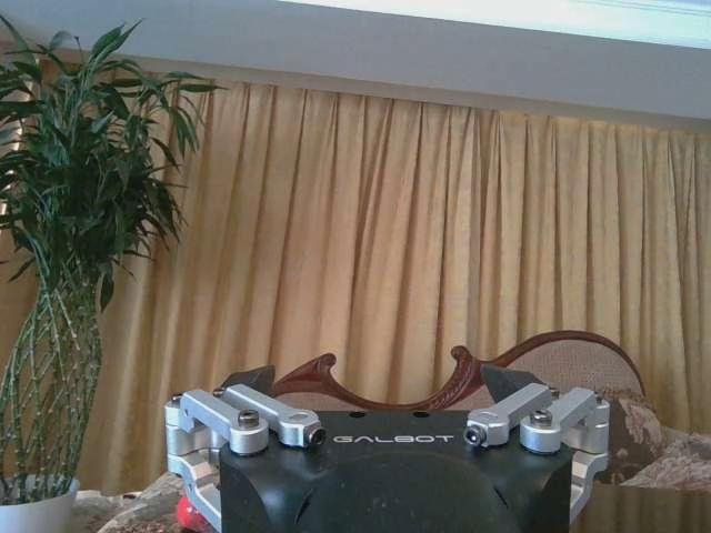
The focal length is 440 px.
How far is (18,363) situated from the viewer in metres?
1.551

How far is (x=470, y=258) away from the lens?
2.415 meters

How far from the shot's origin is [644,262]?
8.307 ft

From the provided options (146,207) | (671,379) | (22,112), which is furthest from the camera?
(671,379)

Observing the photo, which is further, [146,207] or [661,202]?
[661,202]

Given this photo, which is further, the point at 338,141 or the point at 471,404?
the point at 338,141

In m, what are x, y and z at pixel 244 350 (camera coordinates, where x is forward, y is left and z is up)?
(2.326, 0.601, -0.413)

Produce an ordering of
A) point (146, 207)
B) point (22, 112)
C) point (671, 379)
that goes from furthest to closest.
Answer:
point (671, 379)
point (146, 207)
point (22, 112)

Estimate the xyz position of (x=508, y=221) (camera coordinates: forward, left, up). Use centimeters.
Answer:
(249.1, -85.6, 29.3)

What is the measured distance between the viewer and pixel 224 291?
2.348m

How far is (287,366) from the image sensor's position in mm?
2318

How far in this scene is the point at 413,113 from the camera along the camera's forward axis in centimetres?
254.2

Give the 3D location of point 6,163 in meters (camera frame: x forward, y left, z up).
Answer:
(1.568, 1.272, 0.395)

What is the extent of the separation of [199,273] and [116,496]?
1.197m

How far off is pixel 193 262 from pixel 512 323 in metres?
1.774

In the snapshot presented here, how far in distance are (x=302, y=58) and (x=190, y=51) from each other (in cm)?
55.8

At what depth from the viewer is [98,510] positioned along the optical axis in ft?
6.958

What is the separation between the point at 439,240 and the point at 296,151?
3.112 ft

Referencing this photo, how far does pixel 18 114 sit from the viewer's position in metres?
1.592

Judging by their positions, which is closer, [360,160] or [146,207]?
[146,207]

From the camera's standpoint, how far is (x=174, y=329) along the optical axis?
227.7 cm

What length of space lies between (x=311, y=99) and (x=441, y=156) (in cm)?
81.6

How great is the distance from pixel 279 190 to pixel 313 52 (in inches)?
28.84
